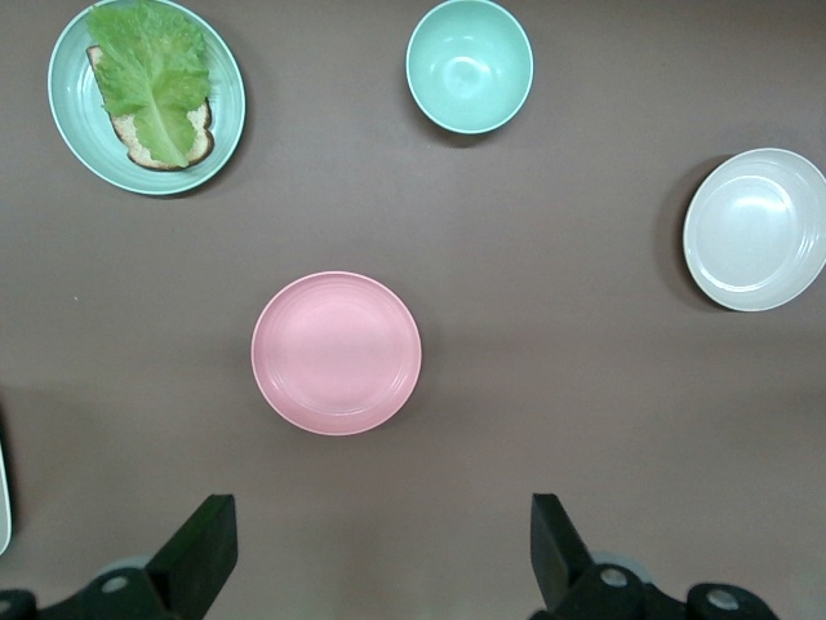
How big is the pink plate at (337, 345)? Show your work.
Actual span ~ 19.6 cm
Edge pixels: (252, 353), (420, 353)
Span in the image = 420 - 252 = 168 px
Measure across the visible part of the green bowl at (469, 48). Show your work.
Actual span ~ 13.3 cm
Edge pixels: (407, 67), (532, 67)
Span in the image = 532 - 407 = 125 px
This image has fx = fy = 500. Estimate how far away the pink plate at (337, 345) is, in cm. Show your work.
Distance = focal length * actual span / span in the image = 500 * 19.6 / 168 = 58.3 cm
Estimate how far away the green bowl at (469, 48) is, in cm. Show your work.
Distance = focal length * actual span / span in the image = 500 * 13.3 / 125 = 53.2 cm
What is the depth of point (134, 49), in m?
0.506
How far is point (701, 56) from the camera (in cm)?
58.5
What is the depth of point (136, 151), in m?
0.534
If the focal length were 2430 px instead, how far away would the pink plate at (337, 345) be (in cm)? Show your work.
Distance = focal length * actual span / span in the image = 2430 * 19.6 / 168 = 283.5 cm
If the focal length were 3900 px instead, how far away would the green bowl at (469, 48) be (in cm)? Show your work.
Distance = focal length * actual span / span in the image = 3900 * 13.3 / 125 = 415.0 cm
